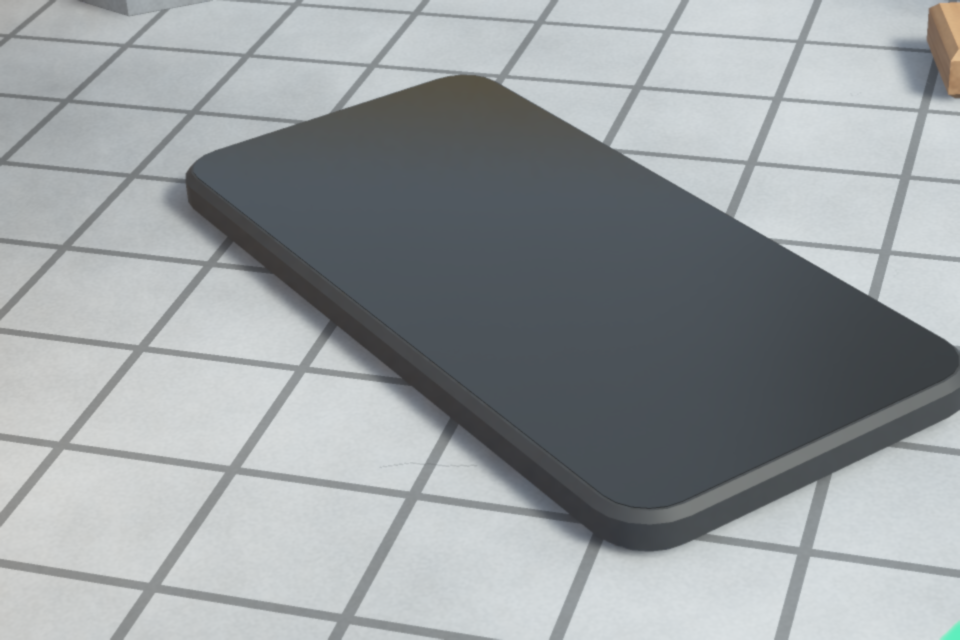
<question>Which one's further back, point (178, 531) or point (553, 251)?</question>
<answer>point (553, 251)</answer>
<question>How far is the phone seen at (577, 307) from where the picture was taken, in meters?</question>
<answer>0.367 m</answer>
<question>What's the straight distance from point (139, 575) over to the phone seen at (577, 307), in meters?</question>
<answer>0.096 m</answer>
